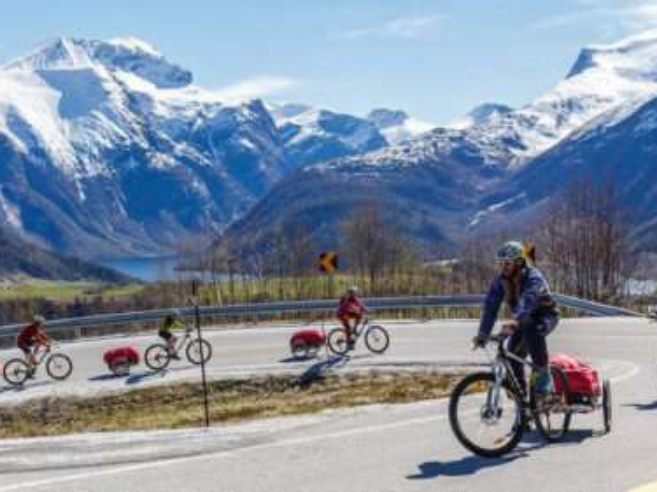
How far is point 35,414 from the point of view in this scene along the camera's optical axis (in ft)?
92.9

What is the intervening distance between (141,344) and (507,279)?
1155 inches

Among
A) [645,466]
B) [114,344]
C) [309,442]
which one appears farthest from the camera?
[114,344]

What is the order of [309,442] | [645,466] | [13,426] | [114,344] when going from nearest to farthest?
[645,466] < [309,442] < [13,426] < [114,344]

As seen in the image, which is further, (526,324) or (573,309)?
(573,309)

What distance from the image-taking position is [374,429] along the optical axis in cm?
1433

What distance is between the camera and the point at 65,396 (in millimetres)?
29686

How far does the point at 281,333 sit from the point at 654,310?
25.5 metres

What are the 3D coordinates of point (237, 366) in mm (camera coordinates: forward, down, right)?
(33194, 3422, -2580)

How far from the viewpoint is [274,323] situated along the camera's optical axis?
156ft

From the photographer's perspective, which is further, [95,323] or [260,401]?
[95,323]

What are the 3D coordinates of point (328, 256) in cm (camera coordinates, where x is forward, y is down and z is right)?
(4490, 40, -1)

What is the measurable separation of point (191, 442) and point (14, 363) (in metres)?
21.8

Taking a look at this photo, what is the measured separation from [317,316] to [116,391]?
20.5 m

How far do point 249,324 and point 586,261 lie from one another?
108 feet

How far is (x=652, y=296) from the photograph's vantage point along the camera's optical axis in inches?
2475

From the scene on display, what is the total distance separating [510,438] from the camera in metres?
12.0

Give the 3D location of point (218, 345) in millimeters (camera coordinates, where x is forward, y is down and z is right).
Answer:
(38647, 3294, -3641)

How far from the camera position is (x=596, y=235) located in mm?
72277

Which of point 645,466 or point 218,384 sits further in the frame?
point 218,384

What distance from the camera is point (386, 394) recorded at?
24.7 meters

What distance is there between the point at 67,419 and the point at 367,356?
31.3ft

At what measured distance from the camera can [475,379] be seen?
11751 millimetres
